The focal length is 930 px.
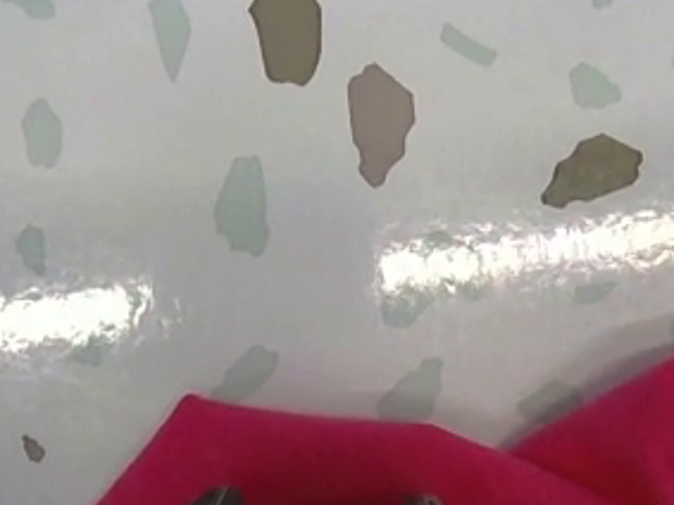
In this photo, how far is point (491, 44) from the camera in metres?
0.170

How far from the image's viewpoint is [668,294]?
0.169 metres

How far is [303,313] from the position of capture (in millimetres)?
166

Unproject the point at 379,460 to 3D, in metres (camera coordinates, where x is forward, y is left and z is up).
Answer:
(0.152, -0.007, -0.035)

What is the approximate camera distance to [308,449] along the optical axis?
15.4 cm

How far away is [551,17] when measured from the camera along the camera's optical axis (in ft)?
0.560

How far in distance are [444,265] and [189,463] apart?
0.057 metres

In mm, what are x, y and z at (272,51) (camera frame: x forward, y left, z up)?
(168, 11, 35)

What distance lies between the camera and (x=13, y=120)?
166 millimetres

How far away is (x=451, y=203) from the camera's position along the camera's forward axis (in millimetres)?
168

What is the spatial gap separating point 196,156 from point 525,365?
0.070 meters

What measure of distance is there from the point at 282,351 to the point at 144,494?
34 mm

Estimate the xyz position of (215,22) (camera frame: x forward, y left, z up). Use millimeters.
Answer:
(168, 21, 40)

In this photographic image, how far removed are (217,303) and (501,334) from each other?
0.051 m

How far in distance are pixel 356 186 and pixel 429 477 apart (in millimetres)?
53

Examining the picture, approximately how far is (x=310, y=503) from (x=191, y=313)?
0.131 ft

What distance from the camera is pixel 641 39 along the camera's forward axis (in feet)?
0.562

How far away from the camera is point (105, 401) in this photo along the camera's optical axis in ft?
0.538
